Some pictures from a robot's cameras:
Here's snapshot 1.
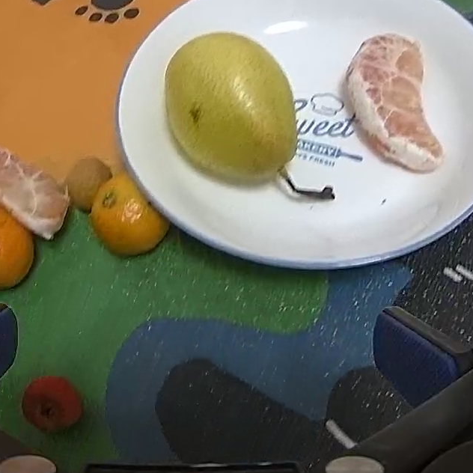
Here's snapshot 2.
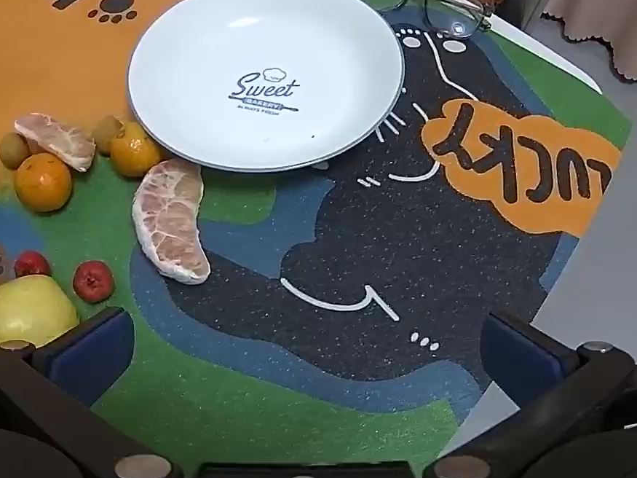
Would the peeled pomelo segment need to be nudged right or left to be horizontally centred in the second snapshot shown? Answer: right
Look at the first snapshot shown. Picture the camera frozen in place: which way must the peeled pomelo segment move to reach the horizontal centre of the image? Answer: left
